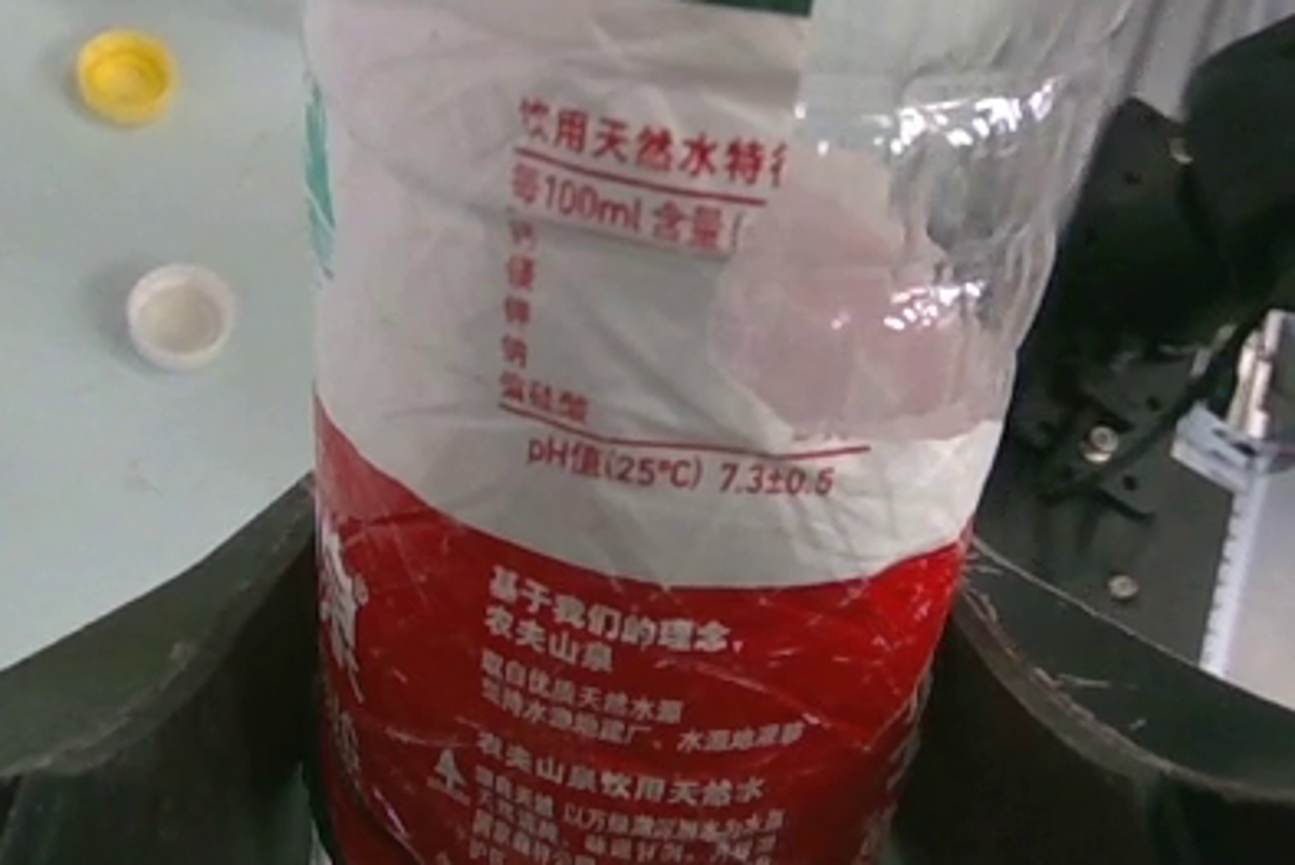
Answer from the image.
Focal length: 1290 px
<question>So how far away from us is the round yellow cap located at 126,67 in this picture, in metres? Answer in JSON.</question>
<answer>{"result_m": 0.429}</answer>
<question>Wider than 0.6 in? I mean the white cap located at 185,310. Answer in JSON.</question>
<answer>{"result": true}</answer>
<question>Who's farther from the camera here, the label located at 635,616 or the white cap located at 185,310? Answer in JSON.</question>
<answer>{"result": "white cap"}</answer>
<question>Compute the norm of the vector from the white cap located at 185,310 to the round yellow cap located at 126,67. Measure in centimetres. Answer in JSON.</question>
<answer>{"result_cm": 9.0}</answer>
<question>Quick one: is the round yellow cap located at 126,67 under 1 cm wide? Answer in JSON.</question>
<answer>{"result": false}</answer>
